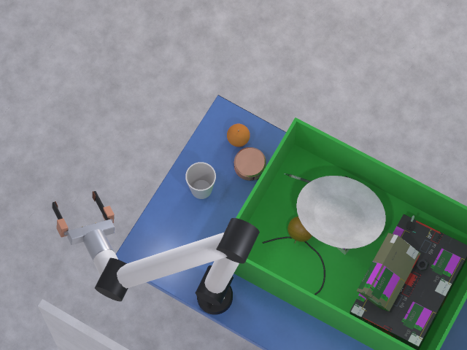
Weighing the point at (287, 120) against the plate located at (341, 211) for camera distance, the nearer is the plate located at (341, 211).
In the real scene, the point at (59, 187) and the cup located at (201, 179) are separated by 96 cm, point to point.
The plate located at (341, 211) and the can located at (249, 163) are 29 cm apart.
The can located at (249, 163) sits 406 cm from the camera.
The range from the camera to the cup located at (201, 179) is 407 cm.
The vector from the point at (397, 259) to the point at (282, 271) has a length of 32 cm.
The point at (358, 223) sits 392 cm from the camera.
